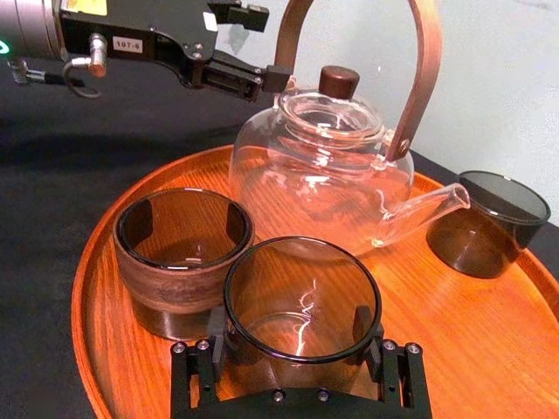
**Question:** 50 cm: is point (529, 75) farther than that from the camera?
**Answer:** nope

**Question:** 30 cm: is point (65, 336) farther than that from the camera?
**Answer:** nope

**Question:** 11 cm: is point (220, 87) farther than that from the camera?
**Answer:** yep

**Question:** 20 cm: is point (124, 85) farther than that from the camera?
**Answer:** yep

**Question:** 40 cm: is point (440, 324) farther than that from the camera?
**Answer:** nope

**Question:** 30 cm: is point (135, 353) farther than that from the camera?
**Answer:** nope

